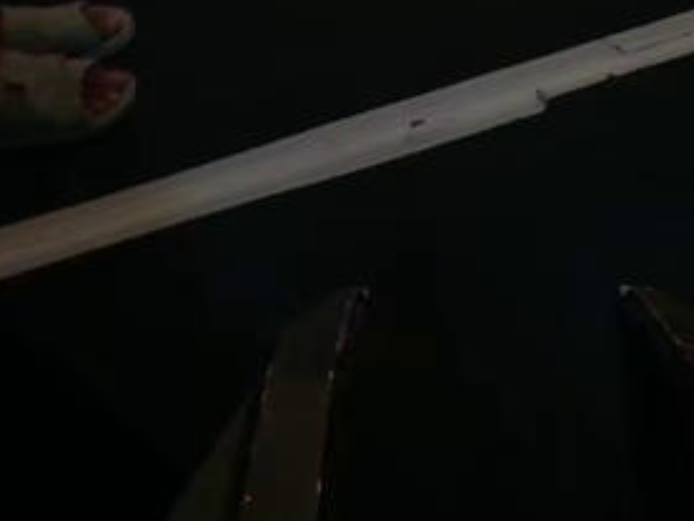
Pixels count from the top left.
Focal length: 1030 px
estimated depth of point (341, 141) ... 1069 millimetres
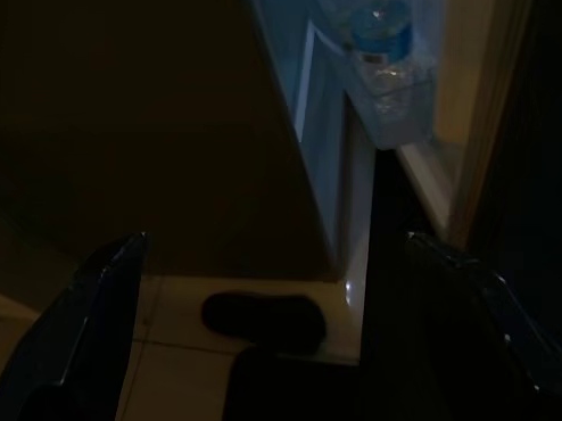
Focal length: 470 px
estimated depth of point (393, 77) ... 458 millimetres
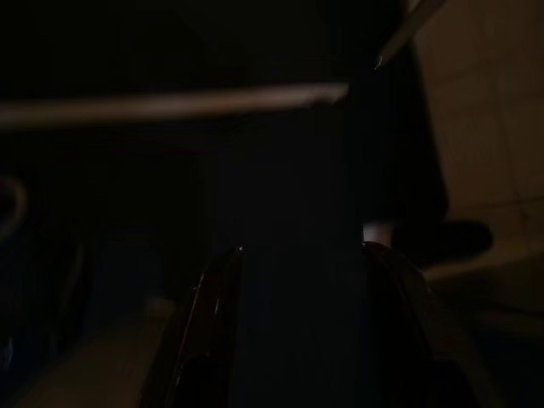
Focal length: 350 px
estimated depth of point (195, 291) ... 84 millimetres
